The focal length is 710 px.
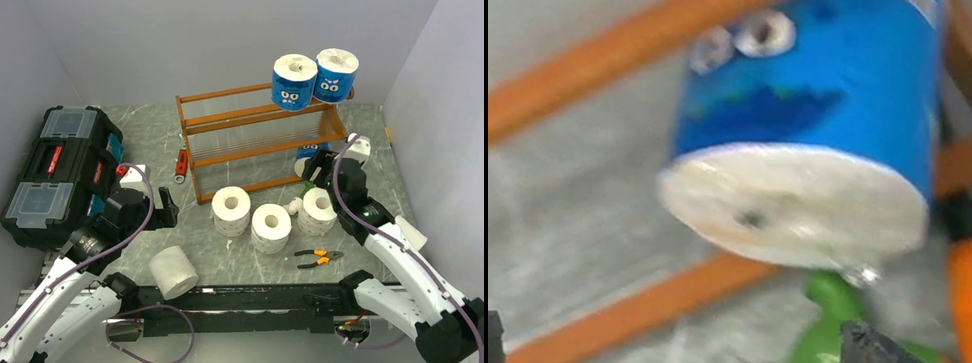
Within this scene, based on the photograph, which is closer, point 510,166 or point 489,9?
point 489,9

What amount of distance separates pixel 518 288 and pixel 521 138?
0.099 m

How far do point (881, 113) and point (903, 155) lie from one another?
0.017 meters

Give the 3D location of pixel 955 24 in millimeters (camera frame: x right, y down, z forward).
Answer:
(108, -75, 357)

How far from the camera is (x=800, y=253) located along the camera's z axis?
32.3 cm

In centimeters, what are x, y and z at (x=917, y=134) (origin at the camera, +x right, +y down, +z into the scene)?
(6.8, -1.7, 26.7)

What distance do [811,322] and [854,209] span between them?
8.6cm

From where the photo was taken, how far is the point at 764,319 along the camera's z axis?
1.188 ft

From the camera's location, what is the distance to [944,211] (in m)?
0.352

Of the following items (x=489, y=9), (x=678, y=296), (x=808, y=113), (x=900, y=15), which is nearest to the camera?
(x=808, y=113)

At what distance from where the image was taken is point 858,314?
0.333m

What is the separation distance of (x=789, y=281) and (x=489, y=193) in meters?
0.199

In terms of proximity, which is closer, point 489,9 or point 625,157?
point 489,9

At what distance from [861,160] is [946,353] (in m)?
0.136

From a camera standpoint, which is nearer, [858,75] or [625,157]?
[858,75]

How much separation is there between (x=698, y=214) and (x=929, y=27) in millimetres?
120

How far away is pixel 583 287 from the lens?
1.297 ft

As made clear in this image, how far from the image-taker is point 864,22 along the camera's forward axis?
27.1 cm

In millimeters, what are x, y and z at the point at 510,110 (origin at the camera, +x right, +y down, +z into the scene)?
(-79, -25, 253)

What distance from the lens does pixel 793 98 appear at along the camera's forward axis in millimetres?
256

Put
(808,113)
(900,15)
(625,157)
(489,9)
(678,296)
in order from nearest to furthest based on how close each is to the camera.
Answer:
1. (808,113)
2. (900,15)
3. (489,9)
4. (678,296)
5. (625,157)

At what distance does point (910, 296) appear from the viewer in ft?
1.143

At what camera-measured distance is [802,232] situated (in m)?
0.304
